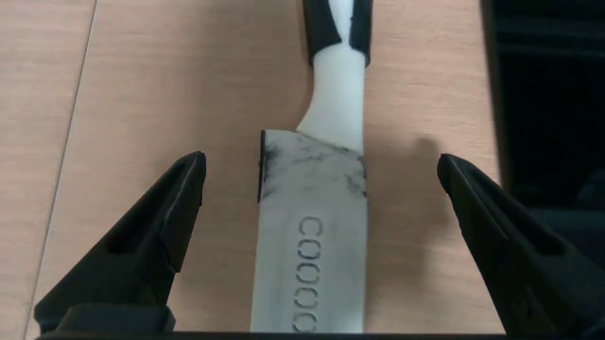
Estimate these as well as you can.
Identify whichever of point (34, 131) and the blade at (317, 236) lies farther from the camera.
A) the blade at (317, 236)
B) point (34, 131)
Answer:
B) point (34, 131)
Range to point (246, 219)?
A) 15.3 cm
B) 33.5 cm
Answer:
A) 15.3 cm
Depth to point (175, 108), please.
A) 16.7 cm
B) 28.4 cm
Answer:
A) 16.7 cm
